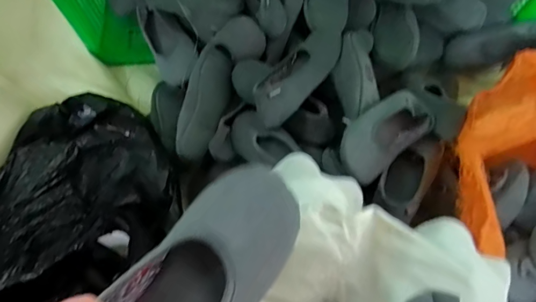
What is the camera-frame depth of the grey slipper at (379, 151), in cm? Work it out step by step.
Opposite edges: (347, 170), (423, 104)
Actual size across the view ≈ 17.8 cm
Size in pixels = √((423 − 347)² + (170 − 104)²) = 101 px
Focal length ≈ 400 px
Distance = focal length × actual size / size in pixels = 400 × 17.8 / 101 = 70.5 cm
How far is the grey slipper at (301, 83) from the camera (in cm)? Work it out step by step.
Opposite edges: (339, 33), (260, 118)
Actual size across the view ≈ 22.1 cm
Size in pixels = √((339 − 260)² + (118 − 33)²) = 116 px
Distance = focal length × actual size / size in pixels = 400 × 22.1 / 116 = 76.2 cm
